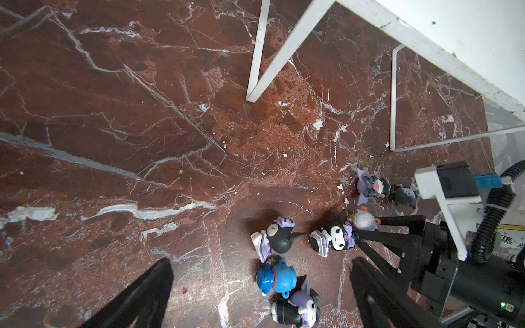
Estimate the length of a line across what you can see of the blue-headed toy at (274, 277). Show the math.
Actual size ≈ 4.8 cm
Edge pixels: (256, 275), (296, 280)
Apparent size = √((296 - 256)² + (280 - 275)²) = 40 px
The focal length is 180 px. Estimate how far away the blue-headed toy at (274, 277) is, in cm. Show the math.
Distance = focal length · actual size / apparent size = 180 · 4.8 / 40 = 21.6 cm
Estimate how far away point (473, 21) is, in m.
0.160
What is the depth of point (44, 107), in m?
0.178
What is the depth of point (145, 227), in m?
0.196
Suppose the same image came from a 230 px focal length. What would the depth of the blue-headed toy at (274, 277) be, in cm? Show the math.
Distance = focal length · actual size / apparent size = 230 · 4.8 / 40 = 27.6 cm
